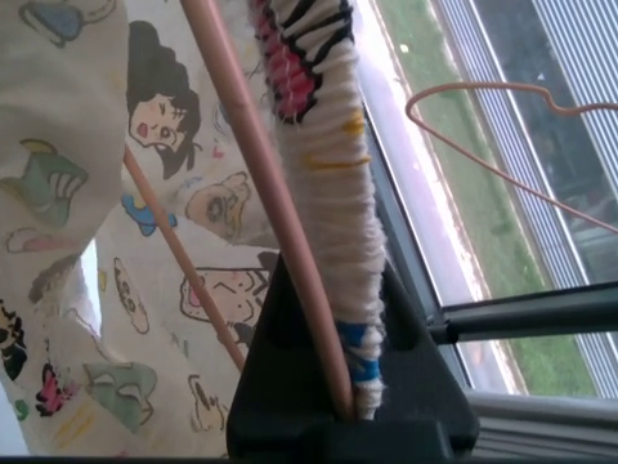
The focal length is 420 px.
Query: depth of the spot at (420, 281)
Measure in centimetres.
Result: I'd estimate 155.4 centimetres.
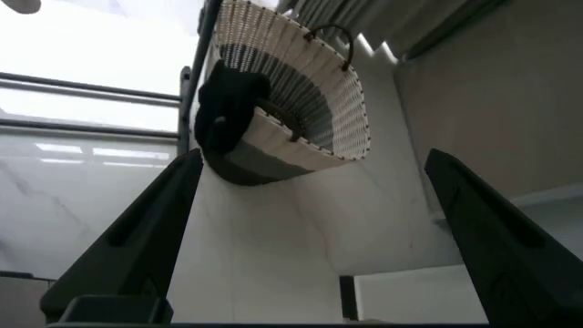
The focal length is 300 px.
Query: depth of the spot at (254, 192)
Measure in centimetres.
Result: I'd estimate 108.5 centimetres.
